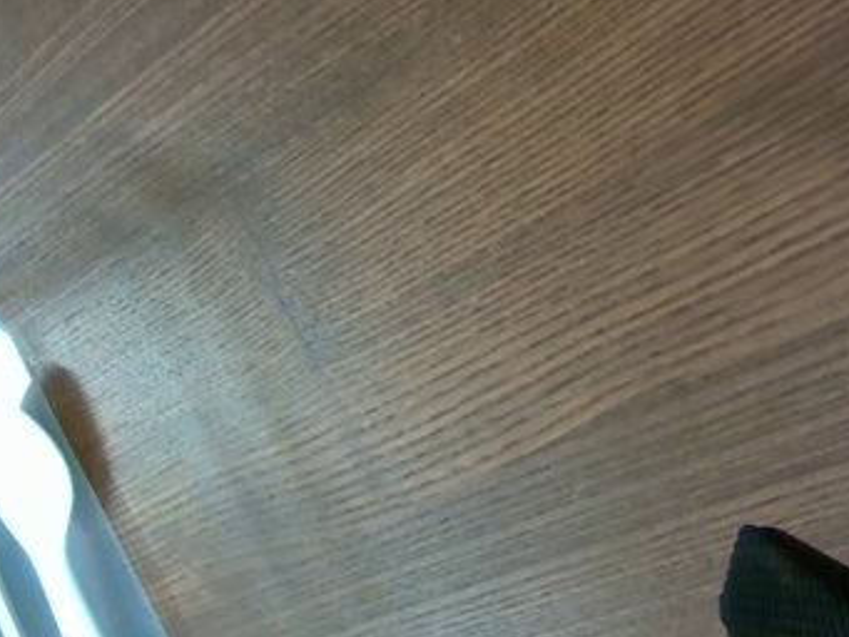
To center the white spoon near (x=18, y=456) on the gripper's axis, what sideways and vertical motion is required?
It's 10.3 cm left and 9.4 cm down.
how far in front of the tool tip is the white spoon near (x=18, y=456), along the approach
Approx. 14.0 cm.
